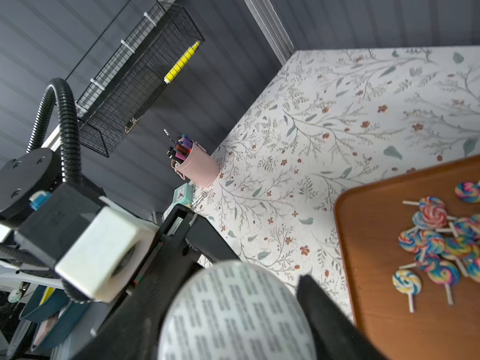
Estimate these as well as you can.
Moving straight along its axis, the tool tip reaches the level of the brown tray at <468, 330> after 6.4 centimetres.
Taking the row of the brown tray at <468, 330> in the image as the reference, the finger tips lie above it.
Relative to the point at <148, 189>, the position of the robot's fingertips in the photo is lower.
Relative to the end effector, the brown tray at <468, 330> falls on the right.
